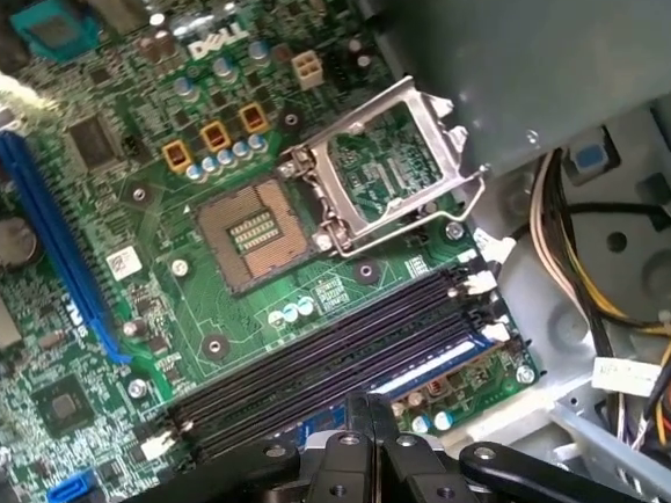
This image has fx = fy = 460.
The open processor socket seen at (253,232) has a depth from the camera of 20 centimetres.
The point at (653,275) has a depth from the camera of 22 centimetres.
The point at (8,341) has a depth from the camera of 19 centimetres.
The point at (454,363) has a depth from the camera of 17 centimetres.
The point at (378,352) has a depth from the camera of 20 centimetres.
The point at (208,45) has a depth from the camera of 21 centimetres.
